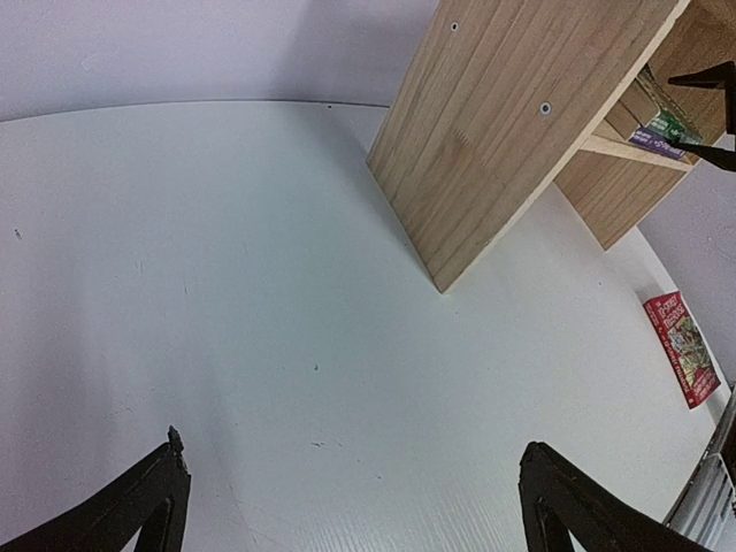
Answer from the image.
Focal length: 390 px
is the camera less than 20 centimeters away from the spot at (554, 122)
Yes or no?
no

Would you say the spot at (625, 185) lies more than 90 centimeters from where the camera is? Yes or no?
no

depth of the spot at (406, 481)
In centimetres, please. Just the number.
27.1

